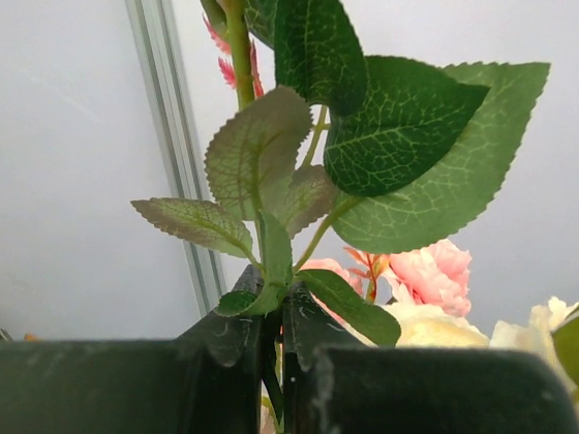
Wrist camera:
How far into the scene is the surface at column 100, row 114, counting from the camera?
36.9 cm
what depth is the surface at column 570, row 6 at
28.6 cm
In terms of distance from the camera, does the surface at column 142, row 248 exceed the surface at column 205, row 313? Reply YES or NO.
NO
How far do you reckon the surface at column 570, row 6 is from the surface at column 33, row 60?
39.8 cm
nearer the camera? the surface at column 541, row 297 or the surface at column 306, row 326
The surface at column 306, row 326
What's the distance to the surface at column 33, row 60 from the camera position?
31.0 cm
